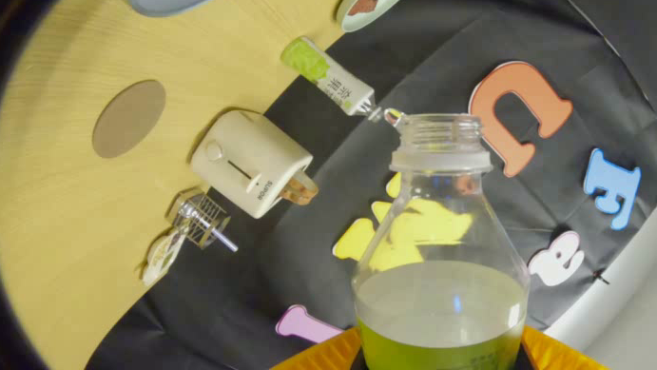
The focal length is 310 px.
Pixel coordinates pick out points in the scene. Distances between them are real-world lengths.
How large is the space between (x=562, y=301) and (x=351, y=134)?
3.614 ft

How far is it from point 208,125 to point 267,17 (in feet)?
0.808

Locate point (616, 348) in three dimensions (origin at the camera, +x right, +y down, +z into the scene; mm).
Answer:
(1087, 802, 644)

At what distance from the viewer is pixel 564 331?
85.0 cm

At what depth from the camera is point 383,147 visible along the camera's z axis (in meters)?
0.740

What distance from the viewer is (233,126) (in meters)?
0.478

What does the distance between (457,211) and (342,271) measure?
32.04 inches

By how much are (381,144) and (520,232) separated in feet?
1.787

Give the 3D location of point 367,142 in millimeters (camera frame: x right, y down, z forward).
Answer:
(91, -118, 736)

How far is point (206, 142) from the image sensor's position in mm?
468

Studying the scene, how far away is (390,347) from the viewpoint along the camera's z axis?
85 millimetres

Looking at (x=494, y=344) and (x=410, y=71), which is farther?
(x=410, y=71)

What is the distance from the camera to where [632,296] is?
73.6cm

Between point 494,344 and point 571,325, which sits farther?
point 571,325

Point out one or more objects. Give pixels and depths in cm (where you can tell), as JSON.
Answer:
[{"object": "white boxy appliance", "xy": [251, 163], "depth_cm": 48.7}, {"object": "small green-capped bottle", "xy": [327, 76], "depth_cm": 45.7}, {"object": "coaster", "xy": [128, 119]}, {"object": "counter", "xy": [74, 223]}]

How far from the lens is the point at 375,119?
717 millimetres

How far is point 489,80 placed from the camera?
26.05 inches

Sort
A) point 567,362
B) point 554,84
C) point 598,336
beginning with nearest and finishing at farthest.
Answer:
1. point 567,362
2. point 554,84
3. point 598,336
